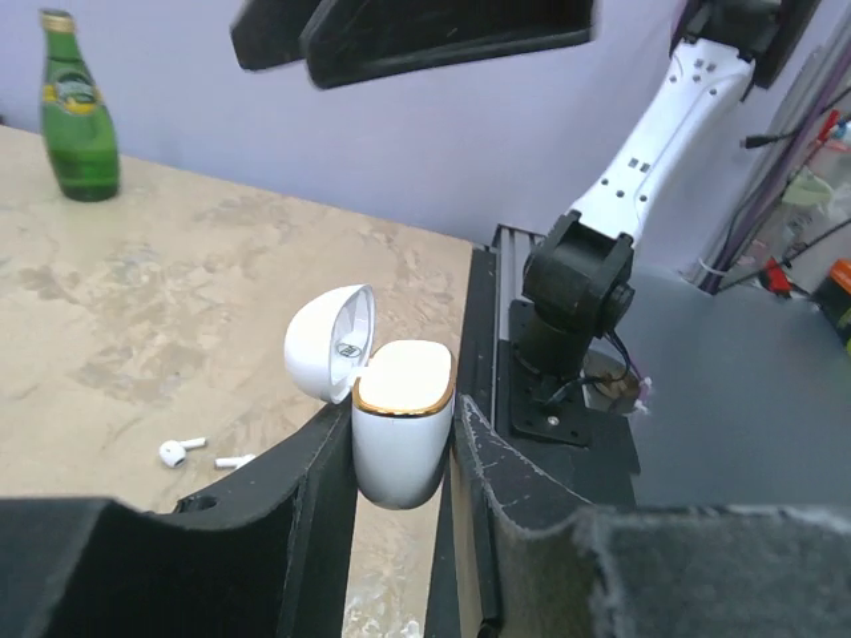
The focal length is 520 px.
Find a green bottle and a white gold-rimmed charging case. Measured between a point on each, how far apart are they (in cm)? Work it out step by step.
Green bottle: at (77, 132), depth ≈ 53.5 cm
White gold-rimmed charging case: at (403, 391), depth ≈ 11.5 cm
Difference in the image plane ≈ 42.4 cm
Depth difference = 53.5 - 11.5 = 42.0 cm
Distance = √(difference in the image plane² + depth difference²) = √(42.4² + 42.0²) = 59.7 cm
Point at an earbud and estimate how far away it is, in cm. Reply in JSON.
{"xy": [173, 451], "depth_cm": 35.0}
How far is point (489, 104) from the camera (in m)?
0.65
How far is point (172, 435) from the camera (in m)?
0.37
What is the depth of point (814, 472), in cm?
47.4
